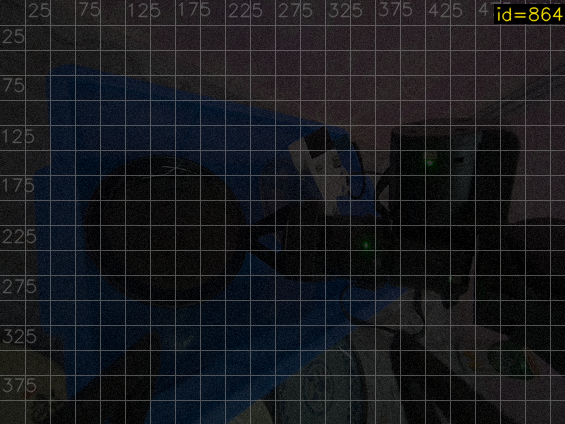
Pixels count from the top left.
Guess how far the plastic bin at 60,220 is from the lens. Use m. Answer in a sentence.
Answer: In camera coordinates, the plastic bin at 60,220 has a depth of 0.131 m.
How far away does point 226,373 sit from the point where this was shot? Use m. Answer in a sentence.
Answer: The camera is separated from point 226,373 by 0.196 m.
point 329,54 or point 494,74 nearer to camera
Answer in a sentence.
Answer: Between point 329,54 and point 494,74, the one that comes first in depth is point 329,54.
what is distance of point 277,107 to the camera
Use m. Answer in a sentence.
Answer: The distance from the camera to point 277,107 comes out to 0.479 m.
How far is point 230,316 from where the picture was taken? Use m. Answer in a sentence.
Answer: The depth of point 230,316 is 0.264 m.
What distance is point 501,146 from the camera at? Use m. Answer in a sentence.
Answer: From the viewpoint of this photo, point 501,146 is 0.138 m away.
